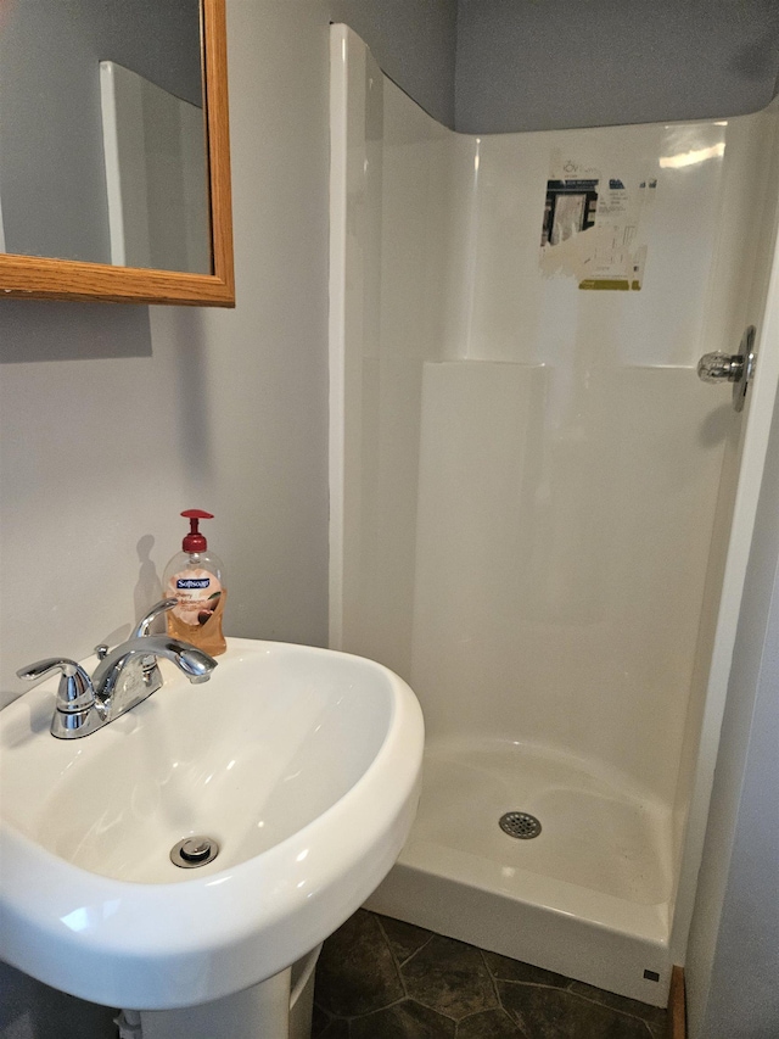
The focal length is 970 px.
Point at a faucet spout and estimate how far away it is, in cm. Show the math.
Location: (151, 649)
Opposite edges: (95, 669), (212, 657)
Size in the image = √((212 - 95)² + (669 - 657)²) = 118 px
Real size ≈ 12.6 cm
Depth = focal length · real size / size in the image = 970 · 12.6 / 118 = 103.6 cm
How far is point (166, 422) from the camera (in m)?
1.189
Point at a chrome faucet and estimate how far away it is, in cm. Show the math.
Location: (116, 677)
Opposite edges: (55, 707), (194, 646)
Size in the image = √((194 - 55)² + (707 - 646)²) = 152 px
Real size ≈ 16.2 cm
Depth = focal length · real size / size in the image = 970 · 16.2 / 152 = 103.4 cm
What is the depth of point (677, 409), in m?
1.829
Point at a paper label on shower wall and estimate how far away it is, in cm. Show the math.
Location: (595, 225)
Opposite edges: (581, 162), (610, 289)
Size in the image = √((610 - 581)² + (289 - 162)²) = 130 px
Real size ≈ 25.0 cm
Depth = focal length · real size / size in the image = 970 · 25.0 / 130 = 186.5 cm
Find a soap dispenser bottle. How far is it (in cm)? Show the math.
Location: (196, 591)
Opposite edges: (190, 509), (205, 652)
Size in the image = √((205 - 190)² + (652 - 509)²) = 144 px
Real size ≈ 17.3 cm
Depth = focal length · real size / size in the image = 970 · 17.3 / 144 = 116.5 cm
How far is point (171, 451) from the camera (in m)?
1.204
